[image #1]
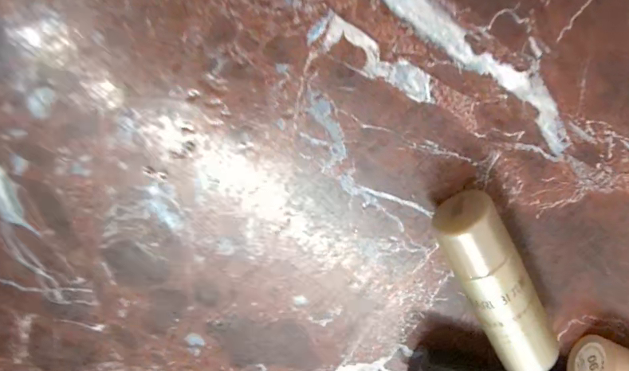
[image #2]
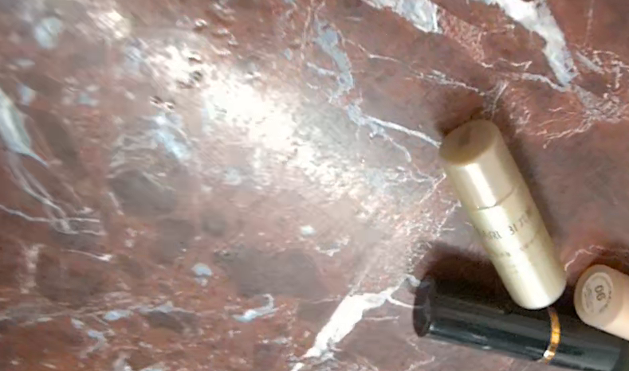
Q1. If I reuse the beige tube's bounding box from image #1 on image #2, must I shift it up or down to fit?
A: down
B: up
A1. B: up

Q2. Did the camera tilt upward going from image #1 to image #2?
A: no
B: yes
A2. A: no

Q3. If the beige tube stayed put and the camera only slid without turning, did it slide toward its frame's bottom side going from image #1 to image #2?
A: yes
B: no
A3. A: yes

